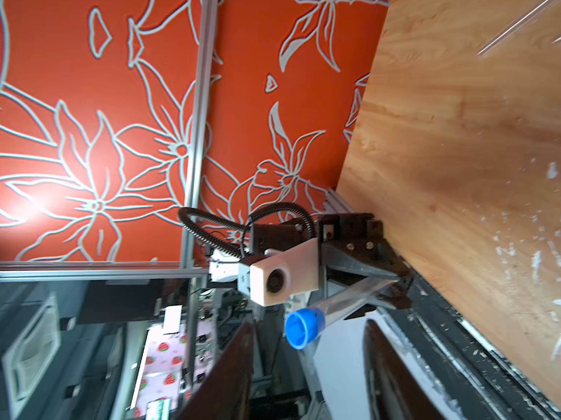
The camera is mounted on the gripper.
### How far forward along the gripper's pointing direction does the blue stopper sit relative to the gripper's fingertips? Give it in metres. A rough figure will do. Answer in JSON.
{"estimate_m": 0.03}

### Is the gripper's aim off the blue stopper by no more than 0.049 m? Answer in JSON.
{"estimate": true}

